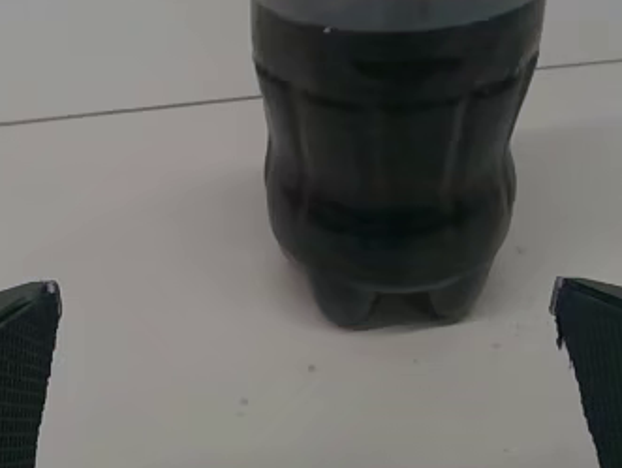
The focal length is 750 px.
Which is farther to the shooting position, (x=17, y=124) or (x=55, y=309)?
(x=17, y=124)

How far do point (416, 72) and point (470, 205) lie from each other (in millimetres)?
40

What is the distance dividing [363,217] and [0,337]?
0.109 m

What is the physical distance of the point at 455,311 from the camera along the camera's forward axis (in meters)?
0.196

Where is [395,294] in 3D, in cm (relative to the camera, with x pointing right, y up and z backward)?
(2.0, -1.5, -18.6)

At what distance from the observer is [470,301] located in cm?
19.8

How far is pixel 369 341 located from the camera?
197mm

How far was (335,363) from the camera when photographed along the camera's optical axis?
191 millimetres

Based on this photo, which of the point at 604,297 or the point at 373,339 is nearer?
the point at 604,297

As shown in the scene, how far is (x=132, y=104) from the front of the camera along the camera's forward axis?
298 mm

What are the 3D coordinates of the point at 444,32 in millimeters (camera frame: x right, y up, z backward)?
(26, 39, -148)

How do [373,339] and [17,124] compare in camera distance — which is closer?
[373,339]

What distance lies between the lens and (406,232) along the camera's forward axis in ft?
0.578

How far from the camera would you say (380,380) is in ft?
0.614

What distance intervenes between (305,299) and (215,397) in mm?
41

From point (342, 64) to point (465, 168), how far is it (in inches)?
1.53

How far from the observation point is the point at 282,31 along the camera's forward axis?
157 mm
